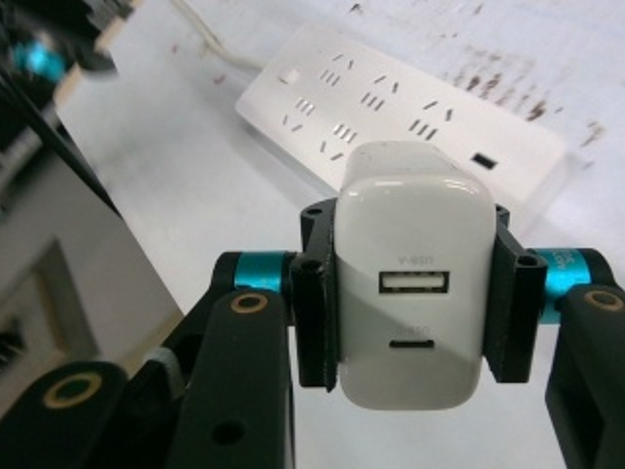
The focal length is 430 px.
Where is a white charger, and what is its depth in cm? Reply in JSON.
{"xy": [415, 219], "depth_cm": 8.4}
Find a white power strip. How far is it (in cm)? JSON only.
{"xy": [334, 98], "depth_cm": 26.6}
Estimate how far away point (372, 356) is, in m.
0.093
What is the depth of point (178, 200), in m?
0.339
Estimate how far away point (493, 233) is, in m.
0.088
